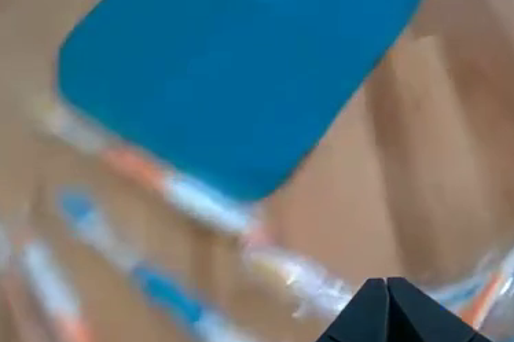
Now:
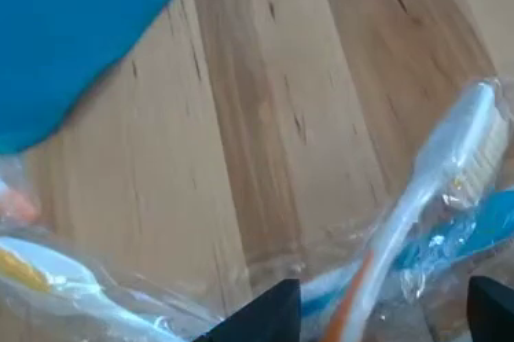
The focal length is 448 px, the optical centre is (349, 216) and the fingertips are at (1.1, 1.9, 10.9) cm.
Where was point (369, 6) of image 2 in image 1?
[487, 104]
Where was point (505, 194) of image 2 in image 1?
out of view
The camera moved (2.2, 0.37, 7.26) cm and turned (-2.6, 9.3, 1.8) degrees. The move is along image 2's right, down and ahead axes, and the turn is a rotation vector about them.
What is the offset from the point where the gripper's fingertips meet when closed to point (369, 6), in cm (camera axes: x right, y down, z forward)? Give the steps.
Same point in image 1: (487, 104)
Lens distortion: small
Corrected for the turn = (487, 104) rotated by (2.6, -9.3, -1.8) degrees = (408, 83)
Parallax in y = 83 - 6 = 77 px
Pixels from centre = 83 - 216 = -133 px
Depth = (focal length × move down - pixels from centre × move ahead) / parallax = (448 × 0.37 - (-133) × 7.26) / 77 = (165.76 - (-965.58)) / 77 = 1131.34 / 77 = 14.7 cm
Right of the camera = (x - centre x) × depth / focal length = (369 - 349) × 14.7 / 448 = 0.7 cm
Down from the camera = (y - centre y) × depth / focal length = (6 - 216) × 14.7 / 448 = -6.9 cm
From the fingertips = (right, down, depth) - fingertips = (0.7, -6.9, 14.7) - (1.1, 1.9, 10.9) = (-0.4, -8.8, 3.8) cm
Would closing now pinch that exact spot? no
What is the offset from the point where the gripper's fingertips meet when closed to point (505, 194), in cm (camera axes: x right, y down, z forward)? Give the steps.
Same point in image 1: out of view, so can't triangulate
Estimated depth ≈ 11.3 cm
Right of the camera = (x - centre x) × depth / focal length = (505 - 349) × 11.3 / 448 = 3.9 cm
Down from the camera = (y - centre y) × depth / focal length = (194 - 216) × 11.3 / 448 = -0.6 cm
From the fingertips = (right, down, depth) - fingertips = (3.9, -0.6, 11.3) - (1.1, 1.9, 10.9) = (2.8, -2.5, 0.4) cm
Would closing now pinch that exact spot? no
